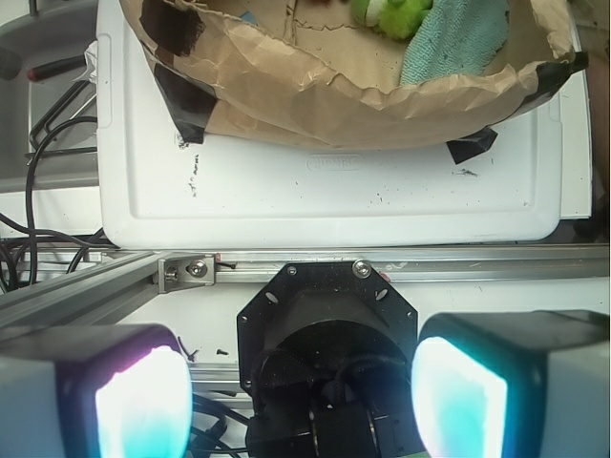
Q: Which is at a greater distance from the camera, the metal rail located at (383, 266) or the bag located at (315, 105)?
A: the metal rail
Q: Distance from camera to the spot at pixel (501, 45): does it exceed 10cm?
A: yes
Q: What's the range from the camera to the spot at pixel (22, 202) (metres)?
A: I'd estimate 0.313m.
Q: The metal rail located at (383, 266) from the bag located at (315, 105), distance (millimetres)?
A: 180mm
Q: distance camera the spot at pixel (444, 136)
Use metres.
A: 0.180m.
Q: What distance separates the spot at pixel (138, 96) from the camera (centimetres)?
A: It's roughly 28.7cm from the lens.
